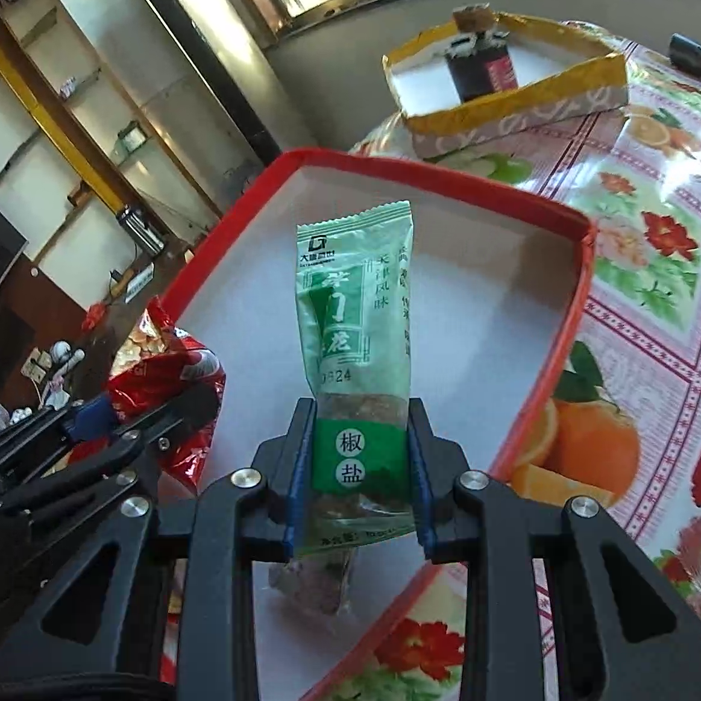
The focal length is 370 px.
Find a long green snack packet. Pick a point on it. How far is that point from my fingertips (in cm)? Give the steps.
Where the fingertips would meet: pixel (360, 419), depth ~ 12.9 cm
Long green snack packet: pixel (358, 342), depth ~ 11.3 cm
Ahead = object depth - fingertip depth = 11.3 - 12.9 = -1.6 cm
Right of the fingertips ~ -0.1 cm
Down from the fingertips ~ -2.9 cm
Straight-line distance = sqrt(ahead**2 + right**2 + down**2) = sqrt((-1.6)**2 + (-0.1)**2 + (-2.9)**2) = 3.3 cm
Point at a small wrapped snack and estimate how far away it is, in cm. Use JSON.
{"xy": [313, 583], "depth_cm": 11.4}
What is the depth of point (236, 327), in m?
0.207
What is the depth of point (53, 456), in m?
0.119
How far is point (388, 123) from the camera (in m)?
0.325
